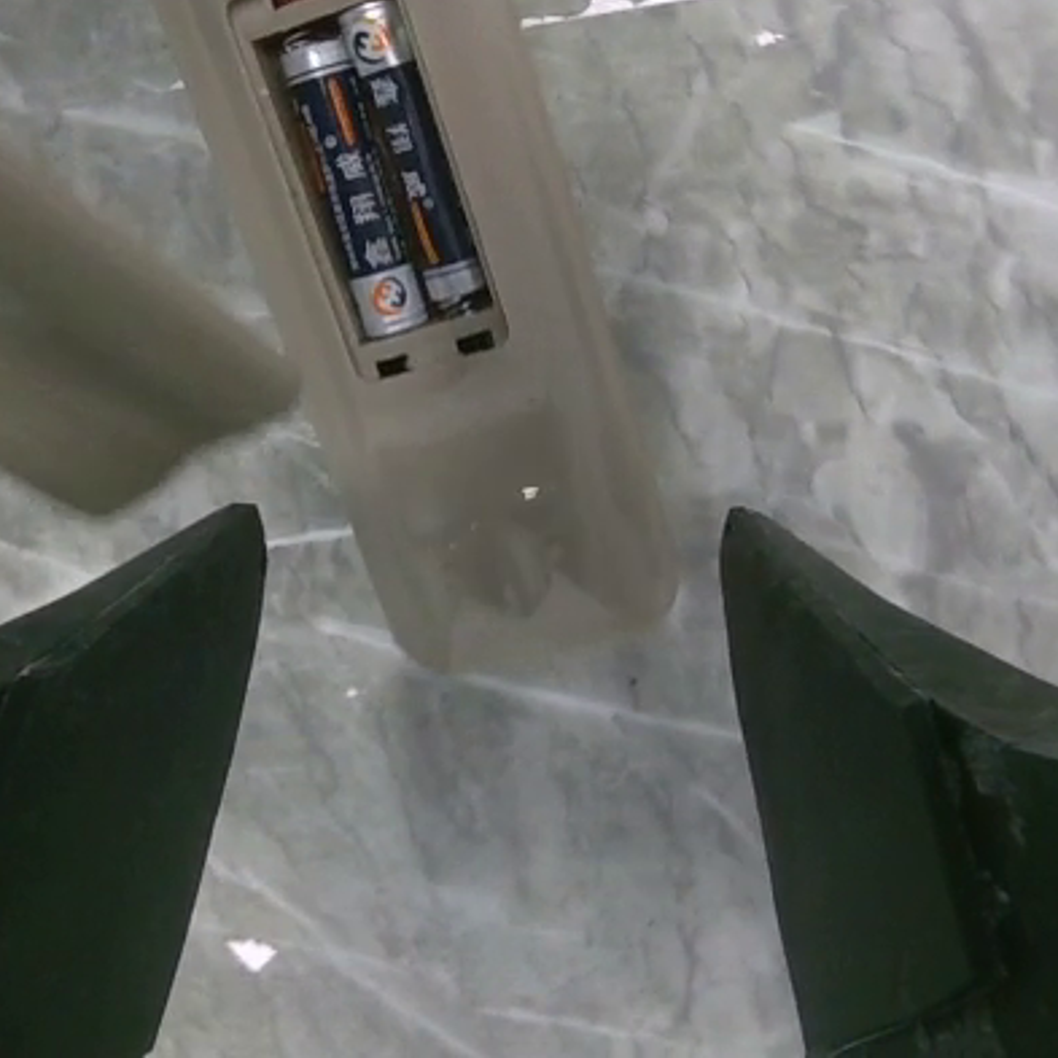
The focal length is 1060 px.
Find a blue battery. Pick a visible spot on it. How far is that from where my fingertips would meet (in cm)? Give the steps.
Where the fingertips would meet: at (485, 538), depth: about 14.9 cm
Blue battery: at (321, 76), depth: about 14.6 cm
Forward = object depth - fingertip depth = 14.6 - 14.9 = -0.3 cm
Right of the fingertips: about -2.3 cm
Down from the fingertips: about -6.4 cm
Distance = sqrt(forward^2 + right^2 + down^2) = sqrt((-0.3)^2 + (-2.3)^2 + (-6.4)^2) = 6.8 cm
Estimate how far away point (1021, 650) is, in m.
0.183
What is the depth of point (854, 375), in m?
0.172
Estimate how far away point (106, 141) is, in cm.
17.2
